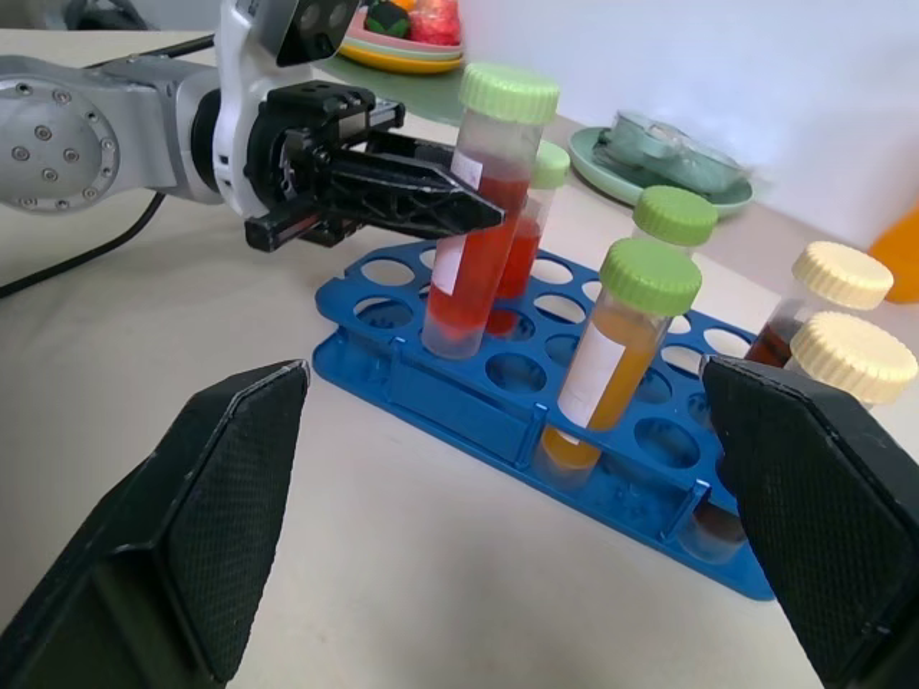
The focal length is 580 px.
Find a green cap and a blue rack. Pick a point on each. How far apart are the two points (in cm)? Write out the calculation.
Green cap: pixel (646, 273), depth ≈ 19.6 cm
Blue rack: pixel (486, 405), depth ≈ 25.4 cm
Difference across the image ≈ 7.3 cm
Depth difference = 25.4 - 19.6 = 5.8 cm
Straight-line distance = √(difference across the image² + depth difference²) = √(7.3² + 5.8²) = 9.3 cm
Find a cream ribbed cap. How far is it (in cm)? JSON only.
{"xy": [840, 273], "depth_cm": 22.0}
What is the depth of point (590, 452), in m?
0.253
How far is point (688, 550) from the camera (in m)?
0.244
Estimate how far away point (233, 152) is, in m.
0.229
